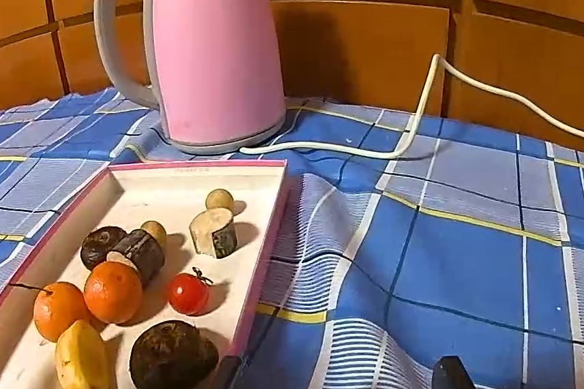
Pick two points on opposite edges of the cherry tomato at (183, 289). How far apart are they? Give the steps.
Actual span ≈ 2.7 cm
Opposite edges: (168, 285), (210, 297)
Span in pixels = √((210 − 168)² + (297 − 285)²) = 44 px
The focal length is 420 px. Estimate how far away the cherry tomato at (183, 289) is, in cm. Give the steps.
Distance = focal length × actual span / span in pixels = 420 × 2.7 / 44 = 25.8 cm
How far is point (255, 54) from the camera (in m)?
0.38
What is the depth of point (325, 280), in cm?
26.0
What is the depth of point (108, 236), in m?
0.28
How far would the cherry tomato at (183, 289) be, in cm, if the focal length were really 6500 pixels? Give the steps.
Distance = focal length × actual span / span in pixels = 6500 × 2.7 / 44 = 398.9 cm
